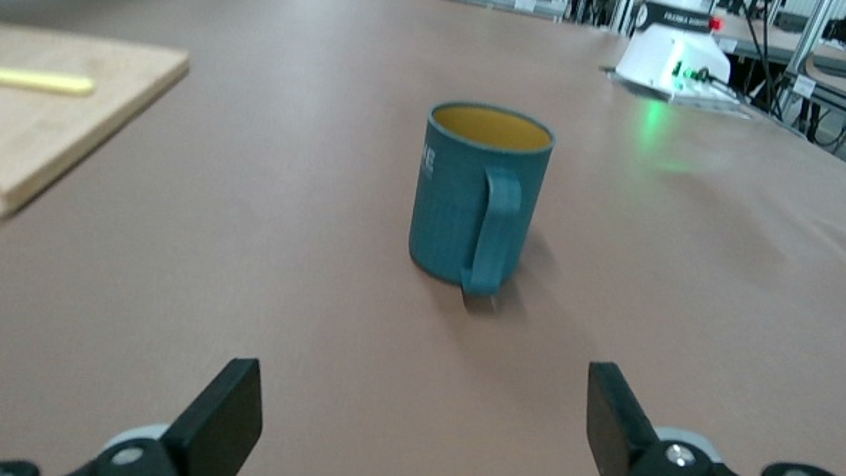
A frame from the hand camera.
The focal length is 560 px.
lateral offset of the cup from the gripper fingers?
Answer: right by 2.0 centimeters
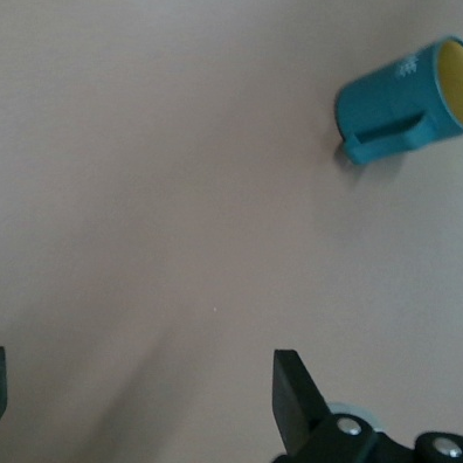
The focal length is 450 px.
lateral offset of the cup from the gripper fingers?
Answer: right by 19.6 centimeters
